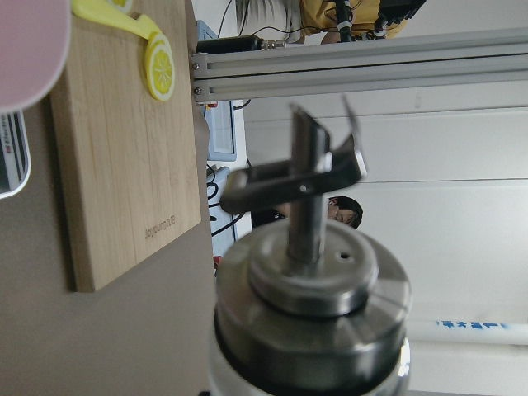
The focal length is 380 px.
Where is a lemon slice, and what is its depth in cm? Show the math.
Pixel: (158, 55)
Opposite edges: (160, 33), (160, 100)
Size in pixels = 100 - 33 = 67 px
True size ≈ 6.7 cm
Depth = focal length × true size / size in pixels = 380 × 6.7 / 67 = 38.0 cm
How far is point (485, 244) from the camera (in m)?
2.360
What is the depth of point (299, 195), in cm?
15.0
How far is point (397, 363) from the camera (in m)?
0.165
